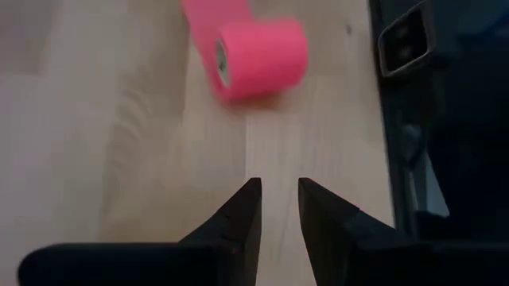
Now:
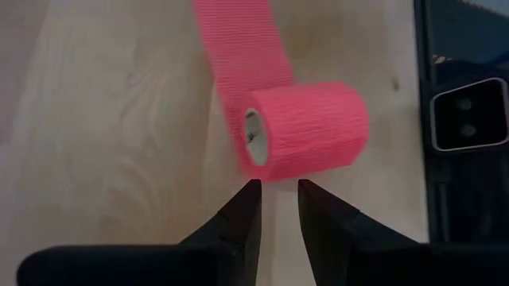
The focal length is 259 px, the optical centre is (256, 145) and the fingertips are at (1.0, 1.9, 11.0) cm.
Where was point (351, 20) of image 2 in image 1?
out of view
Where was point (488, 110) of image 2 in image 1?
[416, 31]
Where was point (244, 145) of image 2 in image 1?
[215, 72]
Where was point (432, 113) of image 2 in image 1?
[380, 46]
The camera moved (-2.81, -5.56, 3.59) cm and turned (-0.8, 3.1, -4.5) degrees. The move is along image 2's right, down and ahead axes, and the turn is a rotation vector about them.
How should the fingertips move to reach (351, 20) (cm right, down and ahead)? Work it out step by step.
Match in image 1: out of view, so can't triangulate
Estimated depth ≈ 19.4 cm
Right of the camera ≈ 7.3 cm
Down from the camera ≈ -9.5 cm
Offset = (right, down, depth) − fingertips = (7.3, -9.5, 19.4) − (1.0, 1.9, 11.0) = (6.3, -11.4, 8.4) cm
Is that point where the fingertips would close? no
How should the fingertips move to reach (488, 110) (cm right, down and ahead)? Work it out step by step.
Match in image 1: (416, 31)
Lens distortion: small
With the camera's turn undone = (416, 31) rotated by (0.8, -3.1, 4.5) degrees = (406, 42)
Shift in x = 406 − 488 = -82 px
Pixels from centre = 406 − 256 = 150 px
Depth = (focal length × move right − pixels from centre × move ahead) / shift = (259 × (-2.81) − 150 × 3.59) / (-82) = (-727.79 − 538.5) / (-82) = -1266.29 / (-82) = 15.4 cm
Right of the camera ≈ 14.0 cm
Down from the camera ≈ -2.1 cm
Offset = (right, down, depth) − fingertips = (14.0, -2.1, 15.4) − (1.0, 1.9, 11.0) = (13.0, -4.0, 4.4) cm
Is that point where the fingertips would close? no
